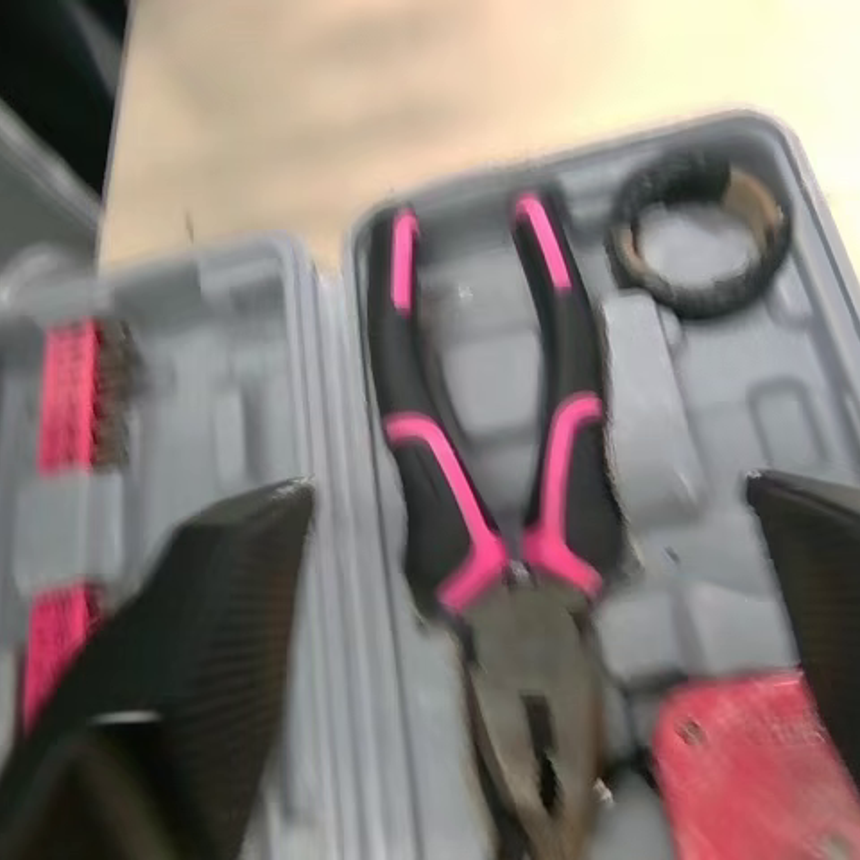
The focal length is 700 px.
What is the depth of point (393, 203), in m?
0.190
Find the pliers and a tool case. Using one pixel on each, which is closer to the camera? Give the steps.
Pliers: pixel (516, 608), depth ~ 14.9 cm
Tool case: pixel (253, 398), depth ~ 19.0 cm
Depths: 14.9 < 19.0
Closer to the camera: pliers
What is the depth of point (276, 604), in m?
0.082
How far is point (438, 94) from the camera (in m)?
0.227
